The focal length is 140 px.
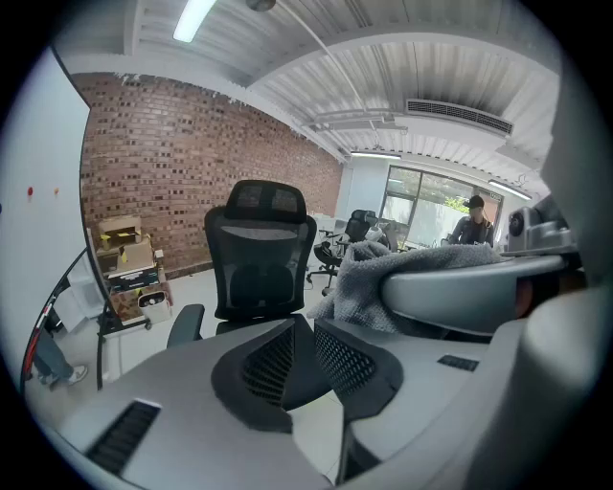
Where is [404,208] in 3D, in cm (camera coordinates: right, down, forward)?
(268.6, -93.0, 342.4)

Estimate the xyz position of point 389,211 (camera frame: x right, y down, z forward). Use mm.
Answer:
(2327, -846, 3651)

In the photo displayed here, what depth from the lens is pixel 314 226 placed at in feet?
2.287

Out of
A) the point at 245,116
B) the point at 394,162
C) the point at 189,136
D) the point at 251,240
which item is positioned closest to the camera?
the point at 251,240

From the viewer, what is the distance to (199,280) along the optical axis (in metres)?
1.569

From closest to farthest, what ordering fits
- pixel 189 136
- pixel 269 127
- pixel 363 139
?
1. pixel 189 136
2. pixel 269 127
3. pixel 363 139

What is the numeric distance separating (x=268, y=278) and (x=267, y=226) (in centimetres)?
24.3

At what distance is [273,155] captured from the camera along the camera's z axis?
83.97 inches

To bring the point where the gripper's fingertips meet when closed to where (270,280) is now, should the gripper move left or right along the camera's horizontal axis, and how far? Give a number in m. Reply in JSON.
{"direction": "left", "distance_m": 0.175}

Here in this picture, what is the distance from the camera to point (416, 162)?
279.4cm

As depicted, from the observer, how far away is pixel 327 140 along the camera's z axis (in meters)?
2.969

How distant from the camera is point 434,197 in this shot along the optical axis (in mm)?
2948

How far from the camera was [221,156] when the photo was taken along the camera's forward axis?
1.533 metres

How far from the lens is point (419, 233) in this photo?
129.68 inches

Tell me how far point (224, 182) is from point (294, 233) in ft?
5.375

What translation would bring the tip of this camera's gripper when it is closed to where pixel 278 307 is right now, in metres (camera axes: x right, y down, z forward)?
(-0.150, 0.287, 0.595)

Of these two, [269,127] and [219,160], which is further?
[269,127]

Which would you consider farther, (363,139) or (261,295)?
(363,139)

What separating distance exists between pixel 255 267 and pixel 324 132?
10.955 ft

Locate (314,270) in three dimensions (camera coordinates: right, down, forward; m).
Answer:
(0.148, 0.465, 2.354)

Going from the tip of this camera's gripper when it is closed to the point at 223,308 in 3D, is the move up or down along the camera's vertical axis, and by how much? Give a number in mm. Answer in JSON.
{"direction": "down", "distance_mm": 259}

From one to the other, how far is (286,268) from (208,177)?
166.5 centimetres

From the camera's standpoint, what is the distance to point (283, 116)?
1976mm

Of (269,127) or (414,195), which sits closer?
(269,127)

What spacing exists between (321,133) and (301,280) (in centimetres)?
330.0

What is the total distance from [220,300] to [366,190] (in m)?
4.205

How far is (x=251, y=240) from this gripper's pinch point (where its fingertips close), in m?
0.541
